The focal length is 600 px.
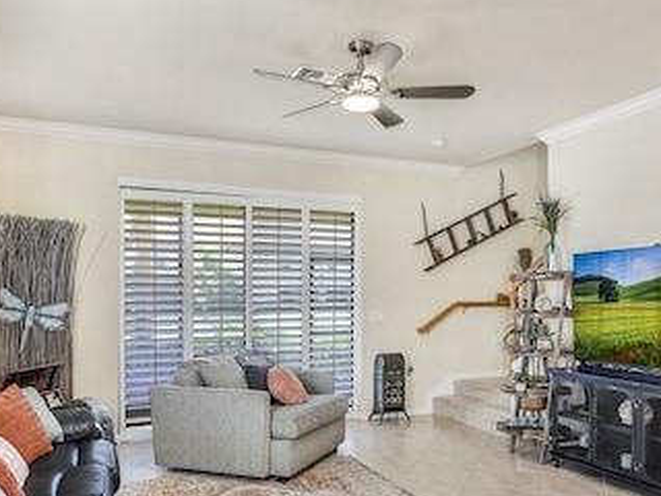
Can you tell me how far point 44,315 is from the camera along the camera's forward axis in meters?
4.67

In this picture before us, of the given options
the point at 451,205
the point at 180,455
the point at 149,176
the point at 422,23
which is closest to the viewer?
the point at 422,23

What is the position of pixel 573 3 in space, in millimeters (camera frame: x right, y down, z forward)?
(1218, -1207, 3120)

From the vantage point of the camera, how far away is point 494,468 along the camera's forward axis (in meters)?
4.47

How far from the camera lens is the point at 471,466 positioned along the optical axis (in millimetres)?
4521

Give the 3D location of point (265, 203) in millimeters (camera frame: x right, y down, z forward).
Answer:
(-629, -408, 6005)

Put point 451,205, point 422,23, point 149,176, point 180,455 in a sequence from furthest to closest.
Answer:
point 451,205 > point 149,176 > point 180,455 > point 422,23

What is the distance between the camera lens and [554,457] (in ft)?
14.9

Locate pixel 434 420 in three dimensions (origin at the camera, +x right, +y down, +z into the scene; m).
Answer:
(1.11, 1.85, 6.23)

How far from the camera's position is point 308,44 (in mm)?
3641

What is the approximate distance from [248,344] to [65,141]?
2.41 m

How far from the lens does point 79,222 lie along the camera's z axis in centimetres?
537

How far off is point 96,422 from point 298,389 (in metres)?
1.53

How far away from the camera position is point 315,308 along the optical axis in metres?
6.13

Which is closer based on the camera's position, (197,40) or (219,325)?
(197,40)

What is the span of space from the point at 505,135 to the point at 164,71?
3.05 metres

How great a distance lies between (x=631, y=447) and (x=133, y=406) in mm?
4103

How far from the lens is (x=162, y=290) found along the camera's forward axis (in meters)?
5.57

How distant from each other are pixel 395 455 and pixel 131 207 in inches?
126

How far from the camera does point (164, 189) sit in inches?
223

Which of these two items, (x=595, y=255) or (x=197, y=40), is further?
(x=595, y=255)

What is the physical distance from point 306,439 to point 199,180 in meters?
2.69

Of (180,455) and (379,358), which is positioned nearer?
(180,455)
